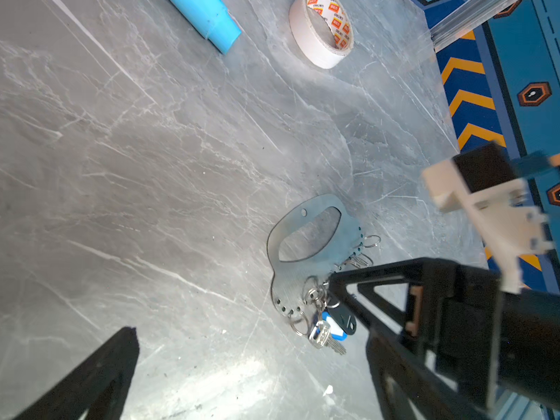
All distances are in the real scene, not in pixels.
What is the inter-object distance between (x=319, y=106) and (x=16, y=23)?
27.8 centimetres

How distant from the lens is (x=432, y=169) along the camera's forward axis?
0.190 metres

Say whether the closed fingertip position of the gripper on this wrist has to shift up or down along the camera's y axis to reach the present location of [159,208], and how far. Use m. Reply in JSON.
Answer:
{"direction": "up", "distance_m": 0.050}

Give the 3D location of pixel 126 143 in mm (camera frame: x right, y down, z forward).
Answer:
(-115, -46, 163)

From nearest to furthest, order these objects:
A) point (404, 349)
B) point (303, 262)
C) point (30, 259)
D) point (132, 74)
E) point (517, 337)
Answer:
point (404, 349)
point (30, 259)
point (517, 337)
point (132, 74)
point (303, 262)

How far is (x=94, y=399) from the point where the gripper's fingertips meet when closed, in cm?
5.2

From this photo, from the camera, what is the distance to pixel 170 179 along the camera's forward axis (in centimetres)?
17.8

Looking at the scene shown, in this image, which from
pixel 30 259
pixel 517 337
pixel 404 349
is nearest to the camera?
pixel 404 349

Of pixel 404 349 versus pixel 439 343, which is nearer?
pixel 404 349

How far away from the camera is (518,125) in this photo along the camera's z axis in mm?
564

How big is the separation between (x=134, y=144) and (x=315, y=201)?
184 mm

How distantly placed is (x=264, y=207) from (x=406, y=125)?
336mm

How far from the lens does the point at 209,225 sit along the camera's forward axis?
0.191 m

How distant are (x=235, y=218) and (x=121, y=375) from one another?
14.0cm

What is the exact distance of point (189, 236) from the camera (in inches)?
7.09

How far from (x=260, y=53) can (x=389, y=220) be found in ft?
0.860

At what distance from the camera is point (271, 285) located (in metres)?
0.218

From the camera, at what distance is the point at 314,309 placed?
24.4 centimetres

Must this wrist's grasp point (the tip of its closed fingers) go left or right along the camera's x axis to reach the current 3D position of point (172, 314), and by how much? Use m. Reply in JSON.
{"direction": "left", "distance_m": 0.067}

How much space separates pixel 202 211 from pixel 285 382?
157 millimetres

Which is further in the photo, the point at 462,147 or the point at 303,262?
the point at 462,147

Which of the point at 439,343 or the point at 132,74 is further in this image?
the point at 132,74

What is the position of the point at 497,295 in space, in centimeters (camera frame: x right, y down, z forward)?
(11.3, 4.2, 13.9)

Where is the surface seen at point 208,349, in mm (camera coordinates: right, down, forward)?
(-55, 99, 176)

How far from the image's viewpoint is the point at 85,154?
0.146 metres

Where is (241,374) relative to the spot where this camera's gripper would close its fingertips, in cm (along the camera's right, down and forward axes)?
(-2.0, 7.4, 9.4)

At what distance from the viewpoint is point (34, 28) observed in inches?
5.46
